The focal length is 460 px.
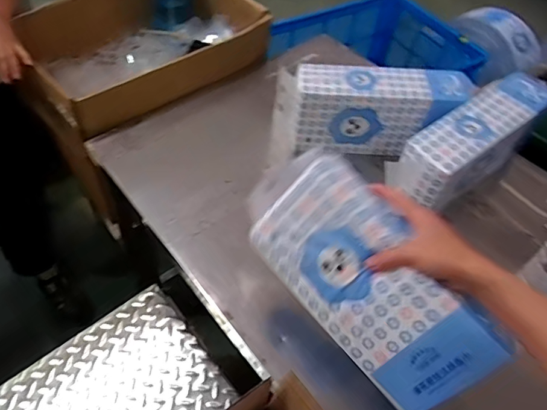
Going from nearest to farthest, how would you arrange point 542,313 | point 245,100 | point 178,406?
point 542,313
point 178,406
point 245,100

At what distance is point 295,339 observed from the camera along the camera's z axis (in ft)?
2.40

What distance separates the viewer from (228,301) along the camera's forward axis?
2.504ft

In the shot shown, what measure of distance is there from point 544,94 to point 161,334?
37.40 inches

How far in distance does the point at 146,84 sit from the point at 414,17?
6.454ft

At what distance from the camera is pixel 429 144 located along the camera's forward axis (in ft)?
2.69

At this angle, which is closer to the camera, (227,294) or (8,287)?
(227,294)

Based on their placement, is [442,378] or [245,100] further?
[245,100]

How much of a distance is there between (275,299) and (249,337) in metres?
0.09

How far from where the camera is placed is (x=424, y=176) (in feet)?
2.71

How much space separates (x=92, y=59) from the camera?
1.25 meters

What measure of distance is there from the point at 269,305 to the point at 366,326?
0.23 meters

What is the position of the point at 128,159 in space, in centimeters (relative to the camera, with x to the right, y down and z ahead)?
(-30.6, -9.6, 93.4)

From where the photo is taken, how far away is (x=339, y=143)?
0.99 m

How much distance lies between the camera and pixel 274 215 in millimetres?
636

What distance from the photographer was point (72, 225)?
63.69 inches

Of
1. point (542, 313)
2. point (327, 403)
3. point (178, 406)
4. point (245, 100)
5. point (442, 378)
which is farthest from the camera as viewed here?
point (245, 100)

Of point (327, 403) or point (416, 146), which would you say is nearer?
point (327, 403)

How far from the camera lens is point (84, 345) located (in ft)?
3.35

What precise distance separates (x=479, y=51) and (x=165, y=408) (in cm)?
212.4

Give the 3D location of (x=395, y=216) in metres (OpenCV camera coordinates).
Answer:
(0.158, 0.014, 0.613)

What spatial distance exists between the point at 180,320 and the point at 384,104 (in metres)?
0.67

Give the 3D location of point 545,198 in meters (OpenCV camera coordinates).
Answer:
(0.592, -0.017, 1.056)
